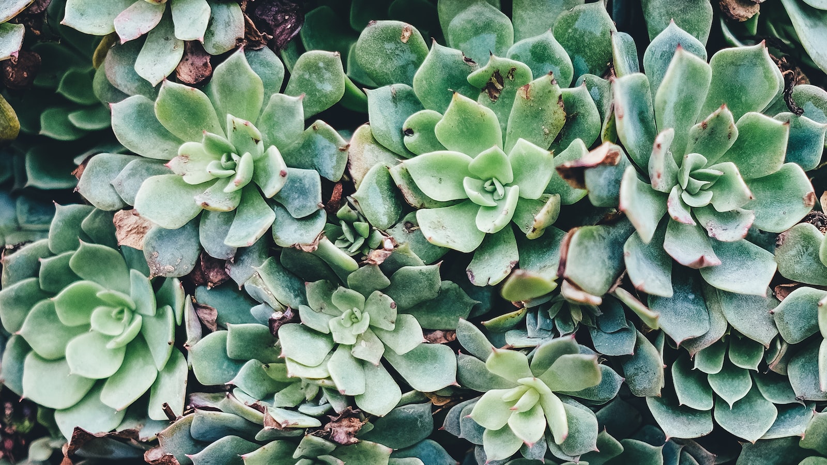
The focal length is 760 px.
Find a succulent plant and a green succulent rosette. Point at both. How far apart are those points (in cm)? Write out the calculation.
Succulent plant: pixel (673, 177), depth: about 28.1 cm
Green succulent rosette: pixel (490, 96), depth: about 30.4 cm
Difference across the image: about 7.4 cm
Depth difference = 30.4 - 28.1 = 2.3 cm
Distance = sqrt(difference across the image^2 + depth difference^2) = sqrt(7.4^2 + 2.3^2) = 7.7 cm
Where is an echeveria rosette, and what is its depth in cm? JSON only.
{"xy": [227, 152], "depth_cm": 31.4}
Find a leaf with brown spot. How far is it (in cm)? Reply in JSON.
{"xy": [589, 161], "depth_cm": 24.9}
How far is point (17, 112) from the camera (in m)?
0.349
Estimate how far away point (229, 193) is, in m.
0.308
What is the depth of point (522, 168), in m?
0.291
